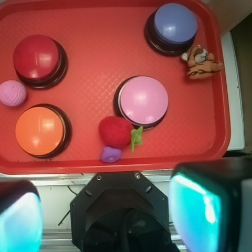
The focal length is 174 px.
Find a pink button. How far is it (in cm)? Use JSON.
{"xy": [144, 100], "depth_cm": 25.0}
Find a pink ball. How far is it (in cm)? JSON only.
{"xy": [12, 94], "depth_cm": 24.7}
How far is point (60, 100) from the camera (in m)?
0.281
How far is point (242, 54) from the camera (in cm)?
29.8
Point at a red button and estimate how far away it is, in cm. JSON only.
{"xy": [37, 57], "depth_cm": 24.7}
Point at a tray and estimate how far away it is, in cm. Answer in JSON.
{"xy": [94, 27], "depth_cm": 28.9}
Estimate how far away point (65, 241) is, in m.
0.271
